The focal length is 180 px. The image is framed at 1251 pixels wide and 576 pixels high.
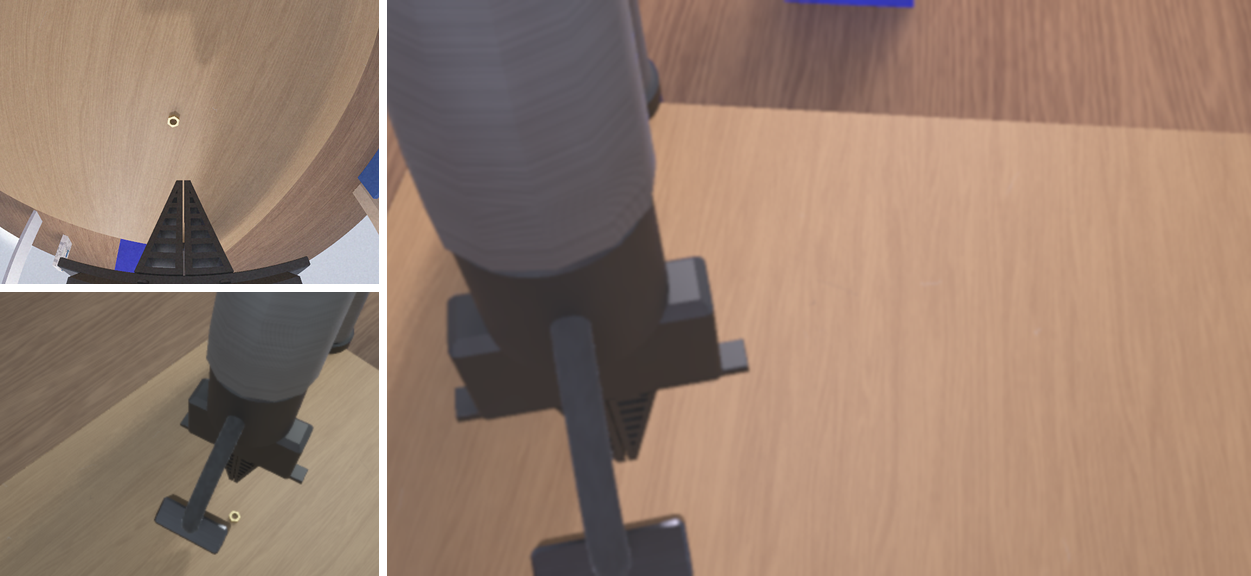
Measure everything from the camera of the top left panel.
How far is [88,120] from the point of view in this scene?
0.210 m

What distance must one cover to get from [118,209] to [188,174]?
167 mm

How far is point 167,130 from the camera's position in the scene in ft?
0.729

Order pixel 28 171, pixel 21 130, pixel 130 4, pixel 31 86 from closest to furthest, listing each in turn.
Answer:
pixel 130 4 → pixel 31 86 → pixel 21 130 → pixel 28 171

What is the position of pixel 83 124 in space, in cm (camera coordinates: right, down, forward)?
(-14.2, -2.3, 21.3)

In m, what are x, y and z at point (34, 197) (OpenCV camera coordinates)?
(-0.379, 0.137, 0.311)

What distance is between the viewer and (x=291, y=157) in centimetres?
25.5

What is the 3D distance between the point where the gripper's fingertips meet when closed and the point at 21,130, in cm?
29.7

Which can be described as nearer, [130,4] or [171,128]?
[130,4]

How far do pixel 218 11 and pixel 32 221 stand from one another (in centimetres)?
274.3

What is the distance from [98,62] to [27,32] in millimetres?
125

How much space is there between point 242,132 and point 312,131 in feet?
0.392

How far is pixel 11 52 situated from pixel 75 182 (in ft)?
0.802

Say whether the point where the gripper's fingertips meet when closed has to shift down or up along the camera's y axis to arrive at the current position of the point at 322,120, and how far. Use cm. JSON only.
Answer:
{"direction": "up", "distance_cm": 6.4}

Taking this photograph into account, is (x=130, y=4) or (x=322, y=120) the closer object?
(x=130, y=4)

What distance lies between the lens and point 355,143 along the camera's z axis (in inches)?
46.62

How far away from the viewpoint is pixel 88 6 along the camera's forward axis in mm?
133

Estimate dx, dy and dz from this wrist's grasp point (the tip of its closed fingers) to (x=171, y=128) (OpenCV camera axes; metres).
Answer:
(-0.018, -0.047, 0.097)

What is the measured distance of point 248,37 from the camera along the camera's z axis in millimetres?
162

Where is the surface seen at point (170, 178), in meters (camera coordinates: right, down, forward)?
(-0.029, 0.055, 0.269)

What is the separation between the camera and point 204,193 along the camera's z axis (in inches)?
11.44

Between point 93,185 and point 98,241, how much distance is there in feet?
7.821

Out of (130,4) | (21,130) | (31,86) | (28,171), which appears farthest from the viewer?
(28,171)

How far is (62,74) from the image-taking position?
0.567ft

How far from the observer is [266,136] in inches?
9.10
